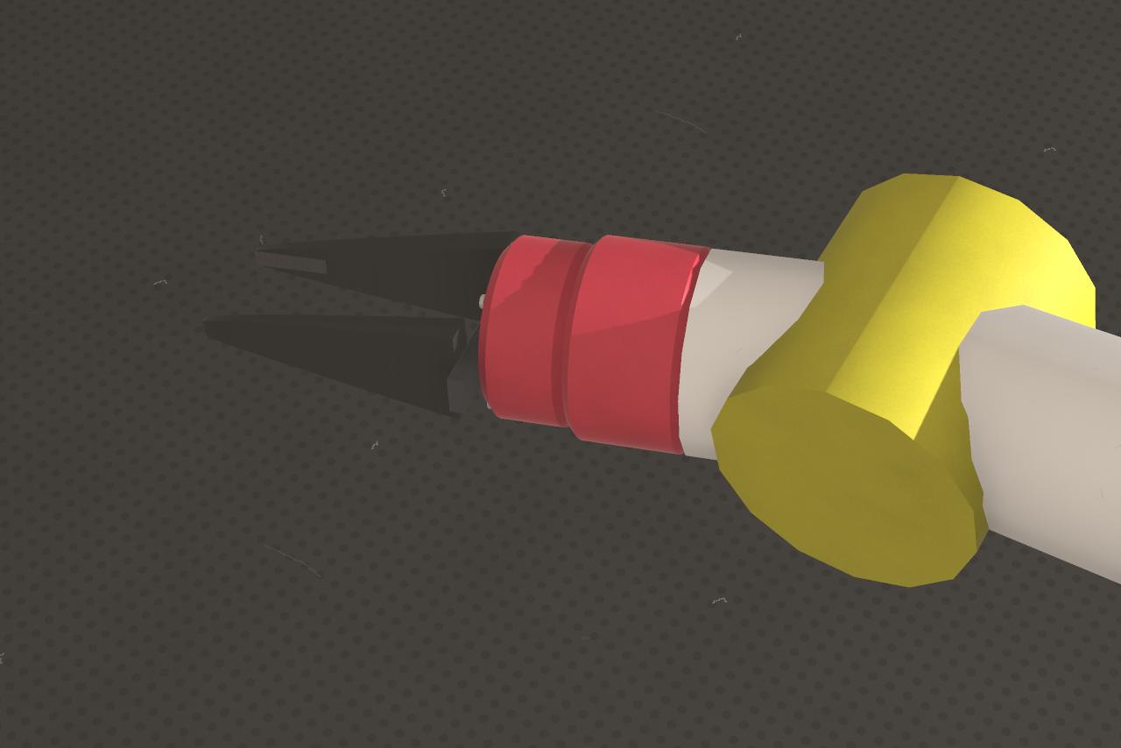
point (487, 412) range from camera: 102.8 centimetres
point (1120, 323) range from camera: 105.8 centimetres
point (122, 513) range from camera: 99.5 centimetres
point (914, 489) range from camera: 64.3 centimetres
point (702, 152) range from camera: 113.2 centimetres
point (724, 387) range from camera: 67.2 centimetres
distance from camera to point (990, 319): 64.9 centimetres
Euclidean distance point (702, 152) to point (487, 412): 21.0 centimetres
